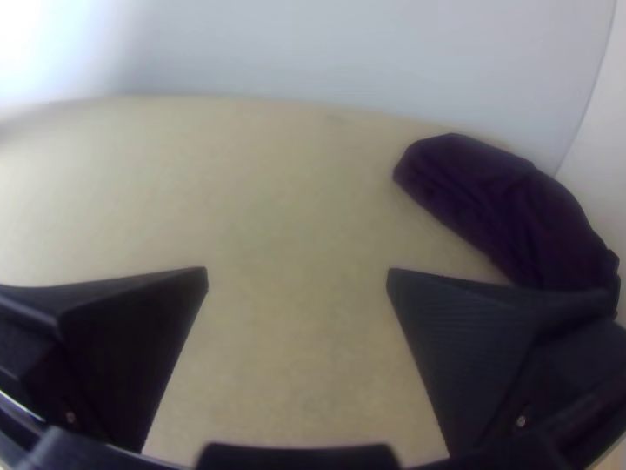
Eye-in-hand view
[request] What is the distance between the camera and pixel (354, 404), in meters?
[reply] Pixel (354, 404) sits about 0.16 m away.
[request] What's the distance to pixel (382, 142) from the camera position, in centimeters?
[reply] That's 36 cm.
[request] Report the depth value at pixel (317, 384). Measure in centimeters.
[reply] The camera is 17 cm from pixel (317, 384).
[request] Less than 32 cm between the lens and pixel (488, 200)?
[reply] Yes
